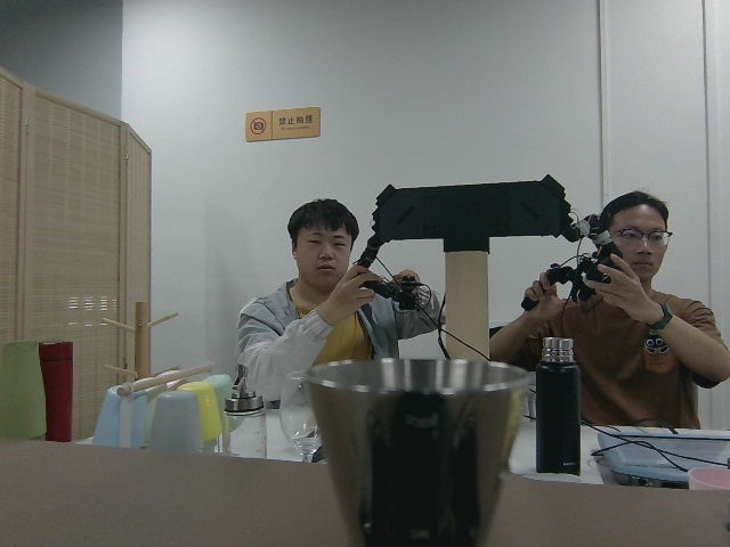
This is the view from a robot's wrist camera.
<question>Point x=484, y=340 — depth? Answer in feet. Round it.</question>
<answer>4 feet</answer>
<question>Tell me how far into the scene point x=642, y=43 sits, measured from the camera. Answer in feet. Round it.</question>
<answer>8 feet</answer>
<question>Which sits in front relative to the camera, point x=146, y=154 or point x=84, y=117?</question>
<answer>point x=84, y=117</answer>
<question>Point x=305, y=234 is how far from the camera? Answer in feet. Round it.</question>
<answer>5 feet</answer>
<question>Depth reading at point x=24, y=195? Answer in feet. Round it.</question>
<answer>5 feet</answer>
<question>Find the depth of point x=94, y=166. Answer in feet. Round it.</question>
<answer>6 feet</answer>
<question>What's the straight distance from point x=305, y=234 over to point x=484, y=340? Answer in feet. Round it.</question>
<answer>2 feet</answer>
